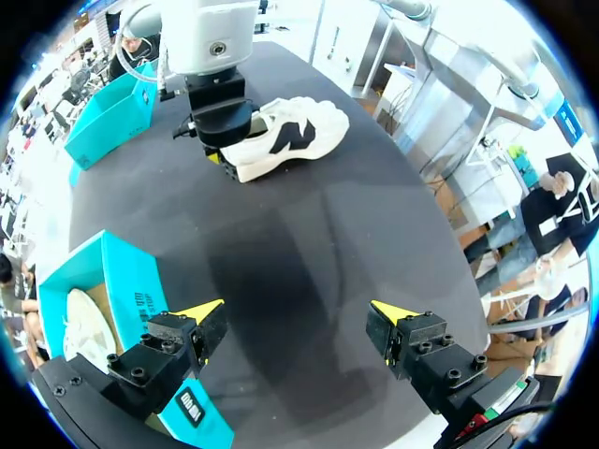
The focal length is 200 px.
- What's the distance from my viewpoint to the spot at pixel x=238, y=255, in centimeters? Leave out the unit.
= 32.0
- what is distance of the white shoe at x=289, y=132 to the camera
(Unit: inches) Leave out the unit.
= 12.6
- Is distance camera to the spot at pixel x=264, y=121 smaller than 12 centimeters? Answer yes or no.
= No.
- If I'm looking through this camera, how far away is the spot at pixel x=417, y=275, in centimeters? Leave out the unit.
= 34.6
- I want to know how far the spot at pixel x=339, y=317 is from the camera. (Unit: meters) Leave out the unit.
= 0.302
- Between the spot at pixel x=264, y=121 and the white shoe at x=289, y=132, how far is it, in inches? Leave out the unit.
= 2.0
